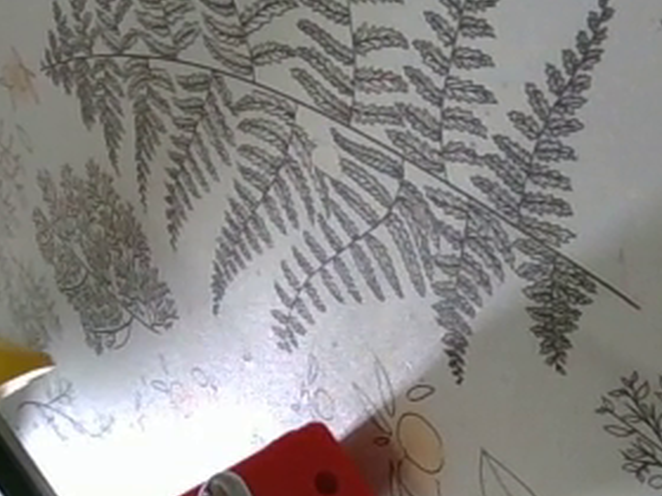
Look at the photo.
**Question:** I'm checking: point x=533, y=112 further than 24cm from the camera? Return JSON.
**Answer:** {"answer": false}

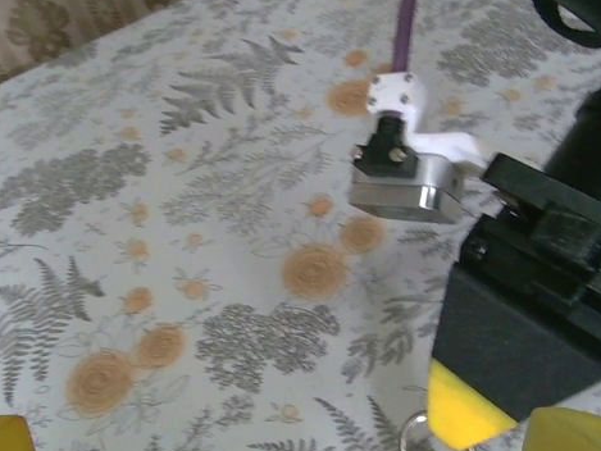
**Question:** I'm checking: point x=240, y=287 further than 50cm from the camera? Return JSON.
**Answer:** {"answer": false}

